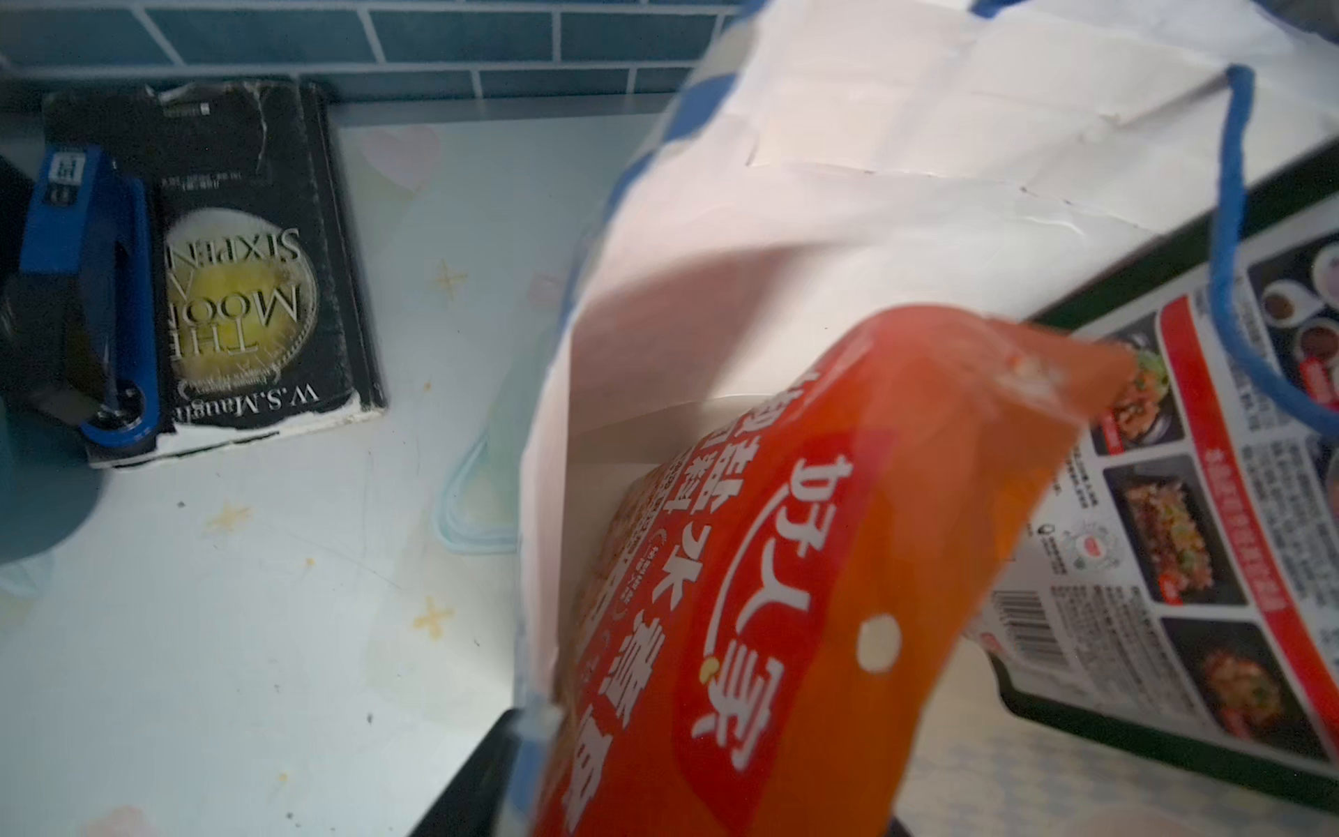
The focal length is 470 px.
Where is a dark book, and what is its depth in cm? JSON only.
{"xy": [267, 341], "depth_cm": 28.3}
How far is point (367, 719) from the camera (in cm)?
28.2
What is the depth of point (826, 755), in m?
0.062
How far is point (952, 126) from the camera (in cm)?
10.8
